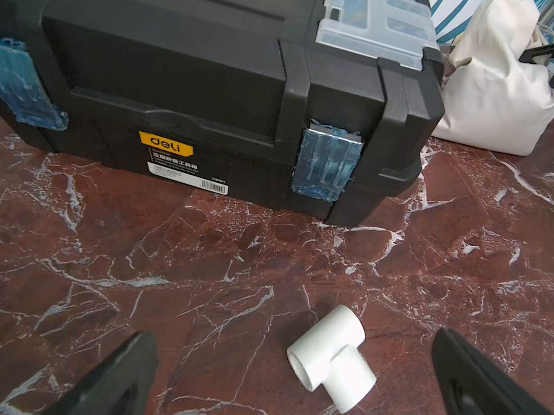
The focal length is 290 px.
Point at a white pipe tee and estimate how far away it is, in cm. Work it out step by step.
Pixel: (326, 361)
Edges: (307, 389), (364, 340)
Apparent size = √((364 - 307)² + (389 - 340)²) = 75 px
Physical size ≈ 5.9 cm
Depth = focal length × physical size / apparent size = 290 × 5.9 / 75 = 22.8 cm
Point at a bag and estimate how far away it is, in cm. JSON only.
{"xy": [502, 104], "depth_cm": 38.8}
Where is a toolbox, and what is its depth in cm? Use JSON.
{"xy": [179, 52], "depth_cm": 19.6}
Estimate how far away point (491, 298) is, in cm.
32.1
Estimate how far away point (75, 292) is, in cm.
25.5
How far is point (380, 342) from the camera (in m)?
0.276
